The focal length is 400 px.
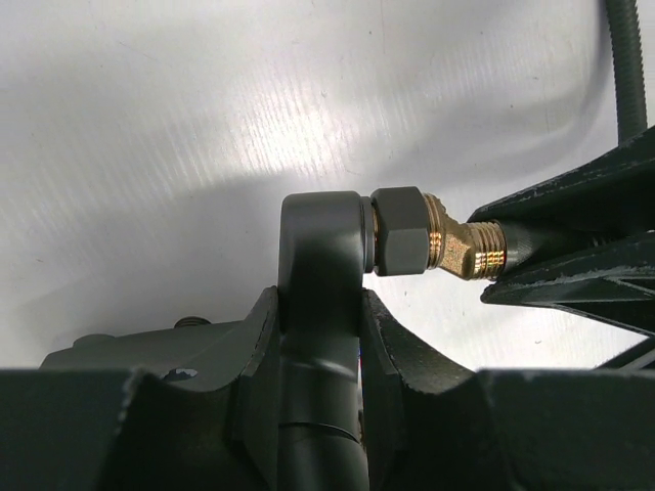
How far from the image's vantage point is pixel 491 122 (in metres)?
0.228

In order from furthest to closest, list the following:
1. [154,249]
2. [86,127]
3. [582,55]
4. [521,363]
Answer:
[521,363] → [582,55] → [154,249] → [86,127]

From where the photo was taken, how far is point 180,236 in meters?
0.192

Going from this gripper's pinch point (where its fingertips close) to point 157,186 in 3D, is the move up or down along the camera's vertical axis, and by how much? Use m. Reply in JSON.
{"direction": "up", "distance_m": 0.049}

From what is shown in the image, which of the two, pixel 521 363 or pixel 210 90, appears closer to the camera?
pixel 210 90

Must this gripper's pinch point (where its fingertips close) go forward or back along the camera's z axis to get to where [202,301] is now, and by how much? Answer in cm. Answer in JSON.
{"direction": "forward", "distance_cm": 5.4}

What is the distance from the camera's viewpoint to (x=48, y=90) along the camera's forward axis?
0.532ft

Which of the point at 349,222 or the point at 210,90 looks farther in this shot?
the point at 210,90

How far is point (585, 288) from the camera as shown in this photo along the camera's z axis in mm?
128

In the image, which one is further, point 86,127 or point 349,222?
point 86,127

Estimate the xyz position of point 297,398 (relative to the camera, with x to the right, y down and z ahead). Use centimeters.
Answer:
(-0.9, 4.5, 12.6)

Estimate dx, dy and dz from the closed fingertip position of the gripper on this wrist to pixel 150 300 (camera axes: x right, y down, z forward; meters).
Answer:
(-0.084, 0.005, 0.046)

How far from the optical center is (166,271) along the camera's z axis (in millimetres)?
194

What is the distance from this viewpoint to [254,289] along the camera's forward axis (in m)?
0.210

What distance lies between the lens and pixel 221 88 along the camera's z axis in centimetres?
18.1

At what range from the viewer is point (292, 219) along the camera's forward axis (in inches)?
4.90

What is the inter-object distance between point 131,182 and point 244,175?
0.051m

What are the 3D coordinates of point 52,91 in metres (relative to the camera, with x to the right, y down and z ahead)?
(-0.112, -0.068, 0.163)

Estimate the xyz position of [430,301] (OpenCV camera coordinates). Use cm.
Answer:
(6.5, 2.9, 24.7)

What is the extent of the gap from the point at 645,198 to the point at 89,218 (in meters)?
0.215

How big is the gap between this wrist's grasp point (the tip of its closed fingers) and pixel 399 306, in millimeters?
104

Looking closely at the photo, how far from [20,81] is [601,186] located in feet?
0.714

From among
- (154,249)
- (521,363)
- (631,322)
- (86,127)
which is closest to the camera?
(631,322)

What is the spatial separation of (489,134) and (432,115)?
0.133ft

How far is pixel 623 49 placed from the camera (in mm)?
232

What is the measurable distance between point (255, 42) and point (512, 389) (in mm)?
189

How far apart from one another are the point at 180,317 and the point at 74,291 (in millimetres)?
49
